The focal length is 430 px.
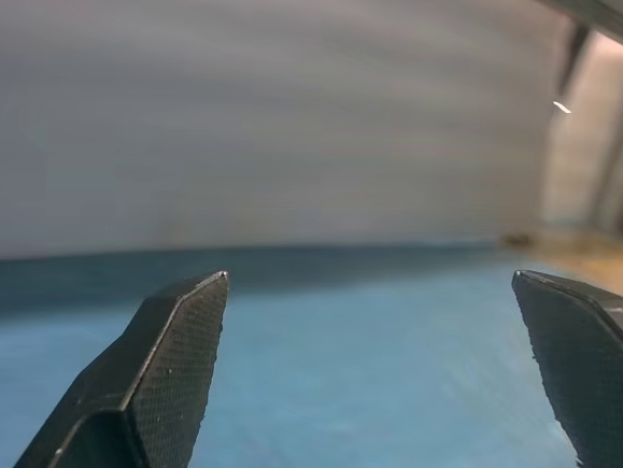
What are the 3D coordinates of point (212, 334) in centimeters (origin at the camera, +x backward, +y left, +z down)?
(-9.6, 2.2, 2.3)

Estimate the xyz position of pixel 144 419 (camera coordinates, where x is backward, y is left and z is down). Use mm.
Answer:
(-63, 25, 28)

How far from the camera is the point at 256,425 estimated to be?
0.893 ft

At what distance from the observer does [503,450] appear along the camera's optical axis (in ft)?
0.90

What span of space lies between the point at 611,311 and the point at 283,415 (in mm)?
250

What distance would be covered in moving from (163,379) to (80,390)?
0.040 ft

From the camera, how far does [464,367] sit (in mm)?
377

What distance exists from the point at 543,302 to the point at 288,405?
0.794ft

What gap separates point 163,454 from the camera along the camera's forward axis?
6.8cm

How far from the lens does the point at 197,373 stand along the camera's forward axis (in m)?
0.09

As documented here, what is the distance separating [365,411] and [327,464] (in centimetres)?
6.1

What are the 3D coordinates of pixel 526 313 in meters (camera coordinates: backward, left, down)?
(-0.098, -0.051, 0.019)

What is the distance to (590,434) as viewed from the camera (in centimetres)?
7.4

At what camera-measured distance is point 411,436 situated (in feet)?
0.92

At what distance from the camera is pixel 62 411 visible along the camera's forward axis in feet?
0.20

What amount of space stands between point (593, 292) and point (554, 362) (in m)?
0.02

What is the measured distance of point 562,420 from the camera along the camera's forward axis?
84 millimetres

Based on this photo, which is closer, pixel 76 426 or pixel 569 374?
pixel 76 426

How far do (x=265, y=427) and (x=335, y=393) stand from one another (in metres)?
0.07
